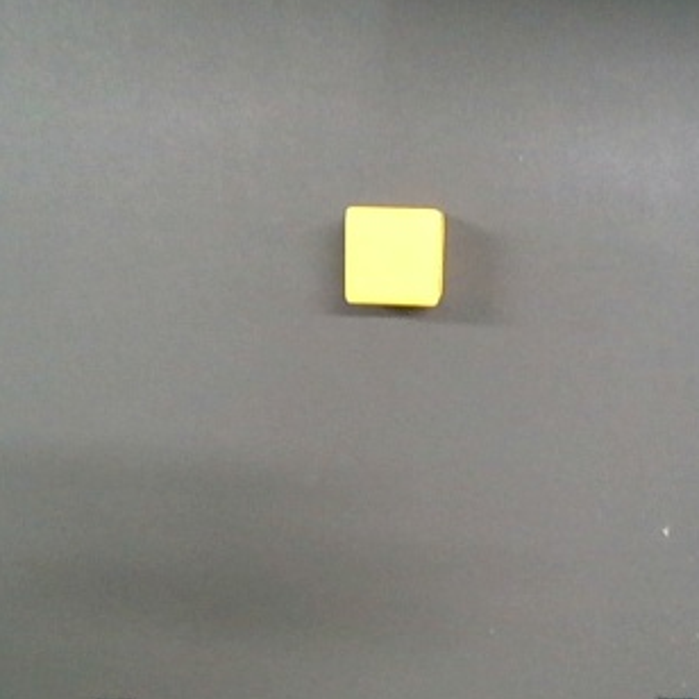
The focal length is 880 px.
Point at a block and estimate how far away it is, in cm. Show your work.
Pixel: (393, 241)
Edge pixels: (394, 207), (394, 305)
Span in pixels = 305 - 207 = 98 px
Real span: about 5.1 cm
Depth = focal length * real span / span in pixels = 880 * 5.1 / 98 = 45.8 cm
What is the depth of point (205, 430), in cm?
54.0
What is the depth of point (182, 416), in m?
0.539
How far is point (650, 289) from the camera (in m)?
0.511
